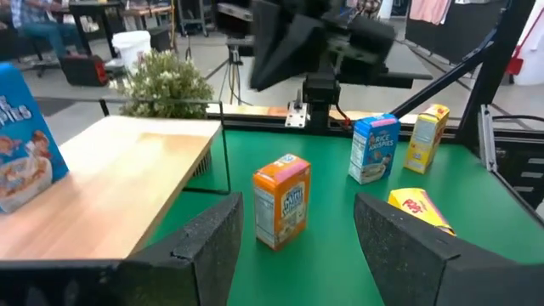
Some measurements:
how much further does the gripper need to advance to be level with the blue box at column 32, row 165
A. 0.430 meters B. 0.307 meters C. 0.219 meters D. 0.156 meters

D

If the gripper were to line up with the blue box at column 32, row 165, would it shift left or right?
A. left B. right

A

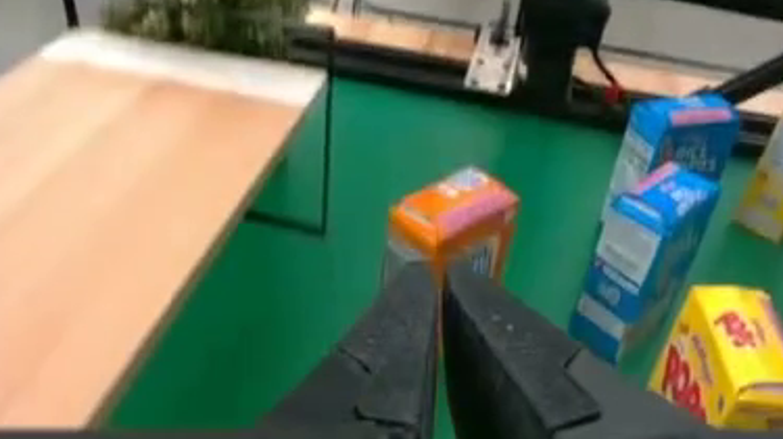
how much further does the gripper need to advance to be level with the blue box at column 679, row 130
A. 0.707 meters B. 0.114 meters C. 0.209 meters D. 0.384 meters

D

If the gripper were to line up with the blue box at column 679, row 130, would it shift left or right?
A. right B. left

A

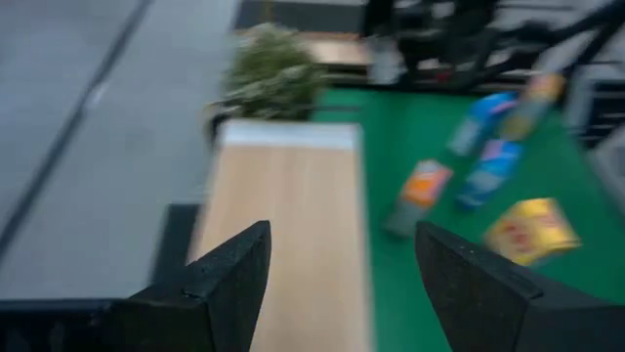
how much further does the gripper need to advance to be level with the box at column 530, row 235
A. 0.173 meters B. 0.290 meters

B

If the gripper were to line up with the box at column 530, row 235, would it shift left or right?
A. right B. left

A

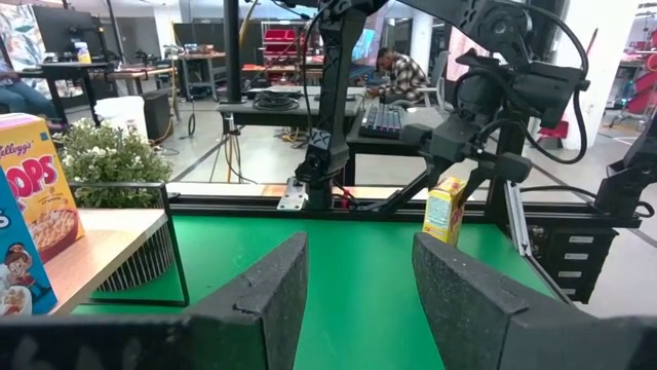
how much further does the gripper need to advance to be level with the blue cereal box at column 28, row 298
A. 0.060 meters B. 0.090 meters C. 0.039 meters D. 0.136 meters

B

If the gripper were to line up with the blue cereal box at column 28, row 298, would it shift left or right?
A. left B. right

A

